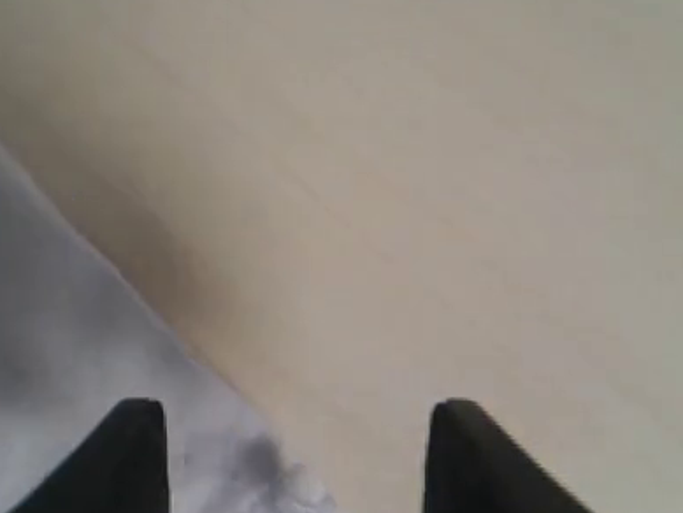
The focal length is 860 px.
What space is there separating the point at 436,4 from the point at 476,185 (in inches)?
1.39

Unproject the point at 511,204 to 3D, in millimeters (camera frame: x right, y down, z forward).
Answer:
(32, -10, 166)

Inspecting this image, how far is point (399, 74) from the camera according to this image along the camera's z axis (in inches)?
6.36

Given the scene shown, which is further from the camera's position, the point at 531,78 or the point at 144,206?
the point at 531,78

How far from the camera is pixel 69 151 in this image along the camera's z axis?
14.4cm

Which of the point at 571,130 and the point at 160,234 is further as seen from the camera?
the point at 571,130

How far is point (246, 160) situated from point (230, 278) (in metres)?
0.021

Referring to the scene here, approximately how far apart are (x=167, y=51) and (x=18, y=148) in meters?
0.031

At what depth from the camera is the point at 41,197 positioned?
0.142m

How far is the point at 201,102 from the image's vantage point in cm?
15.1

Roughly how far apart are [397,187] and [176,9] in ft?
0.167

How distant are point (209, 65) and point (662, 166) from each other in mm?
91

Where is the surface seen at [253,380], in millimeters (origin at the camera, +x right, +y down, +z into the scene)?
(-15, 21, 150)

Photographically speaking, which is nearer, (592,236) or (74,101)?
(74,101)

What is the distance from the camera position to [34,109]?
14.3cm

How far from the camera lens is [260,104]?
15.4 centimetres

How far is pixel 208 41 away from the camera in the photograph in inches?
5.97

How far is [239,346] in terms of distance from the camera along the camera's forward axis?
5.89 inches

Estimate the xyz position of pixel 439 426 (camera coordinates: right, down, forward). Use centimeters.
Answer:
(1.2, 2.1, 11.2)

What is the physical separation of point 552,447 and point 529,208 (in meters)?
0.044

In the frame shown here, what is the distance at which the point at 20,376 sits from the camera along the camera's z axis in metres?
0.138
